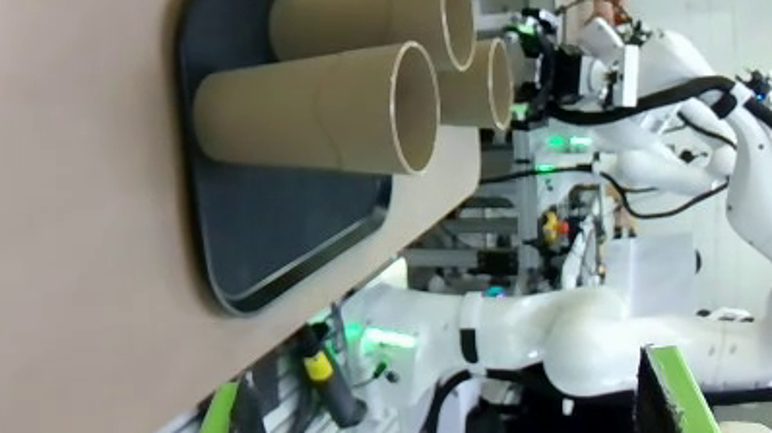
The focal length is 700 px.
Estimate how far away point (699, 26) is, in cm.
461.2
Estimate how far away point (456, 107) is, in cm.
64.8
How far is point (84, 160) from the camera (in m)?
0.388
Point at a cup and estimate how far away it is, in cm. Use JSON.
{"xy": [423, 6], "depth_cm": 51.7}
